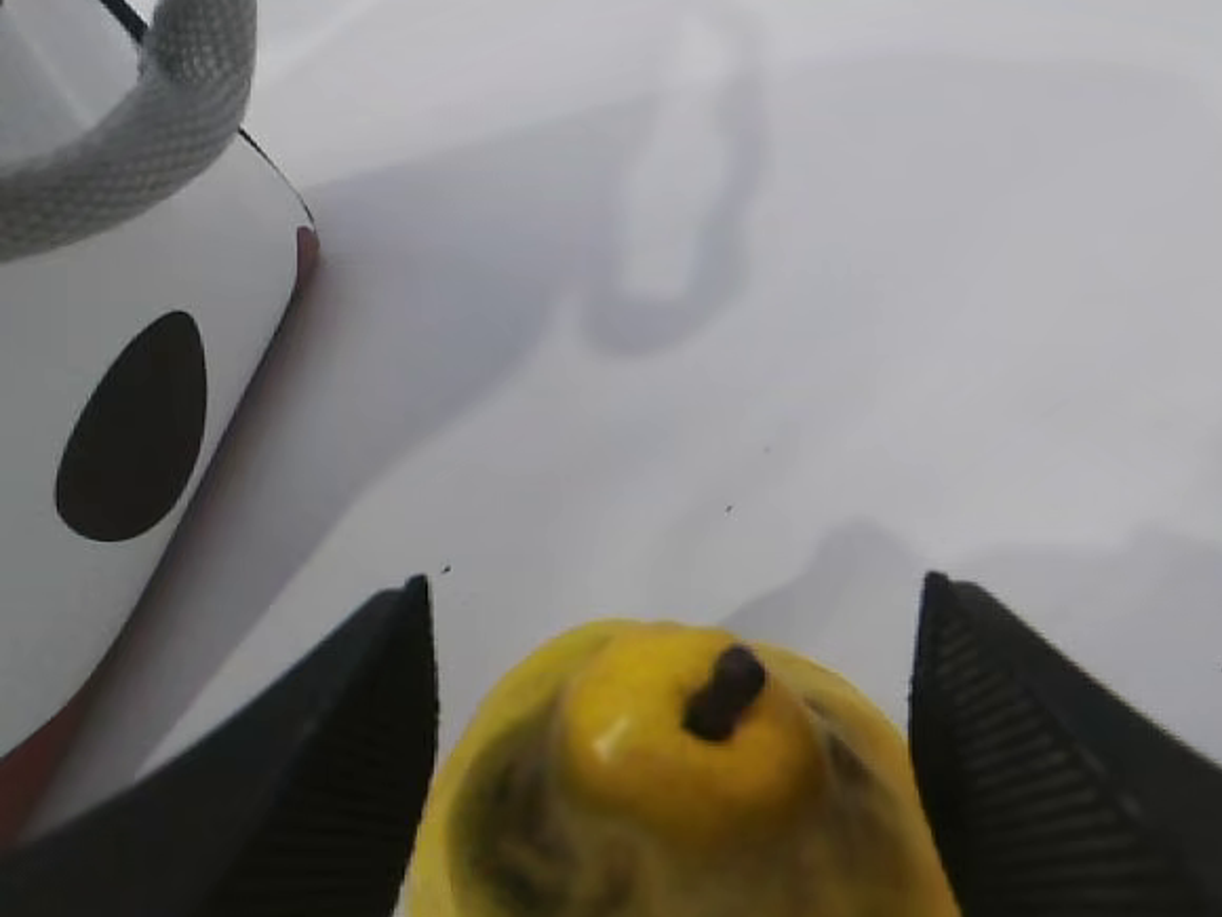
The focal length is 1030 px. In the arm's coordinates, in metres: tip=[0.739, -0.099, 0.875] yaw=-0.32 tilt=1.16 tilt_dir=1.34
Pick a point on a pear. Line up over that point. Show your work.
Pear: pixel (685, 816)
Where the gripper would land: (745, 853)
Error right in the image: about 0.003 m
Error up in the image: about -0.026 m, after correcting for the viewing angle (in raw pixels, the point is above the landing spot)
Image right, in the arm's axes = (cos(yaw), sin(yaw)) = (cos(-0.32), sin(-0.32)) = (0.949, -0.315)
Image up, in the arm's axes = (-sin(yaw), cos(yaw)) = (0.315, 0.949)
Move = error right * image right + error up * image up = 0.003 * (0.949, -0.315) + (-0.026) * (0.315, 0.949) = (-0.005, -0.026) m
Goal = tip + move = (0.739, -0.099) + (-0.005, -0.026) = (0.734, -0.125) m
Distance to move = sqrt((-0.005)^2 + (-0.026)^2) = 0.026 m
Lined up before the move (within 0.02 m)? 0.026 >= 0.02, so no
